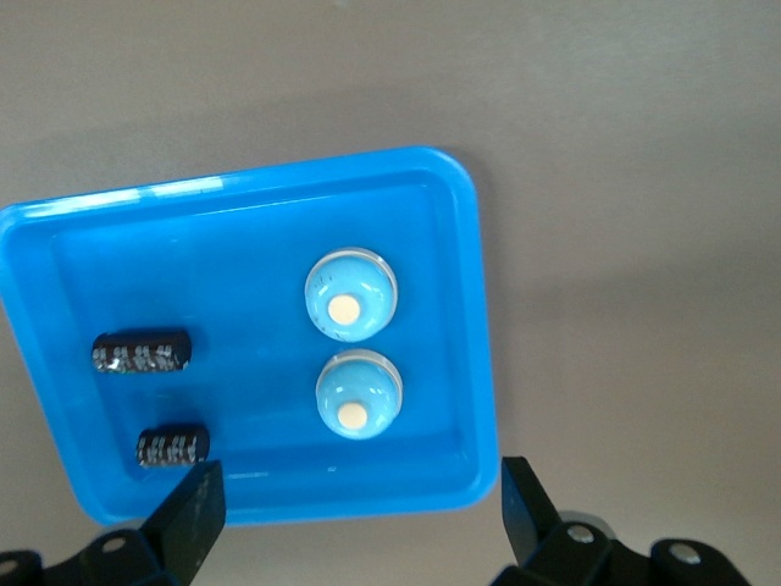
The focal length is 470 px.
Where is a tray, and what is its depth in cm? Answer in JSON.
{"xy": [244, 208], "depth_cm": 32.7}
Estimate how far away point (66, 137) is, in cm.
32.4
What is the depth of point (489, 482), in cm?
34.5
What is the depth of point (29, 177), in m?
0.333
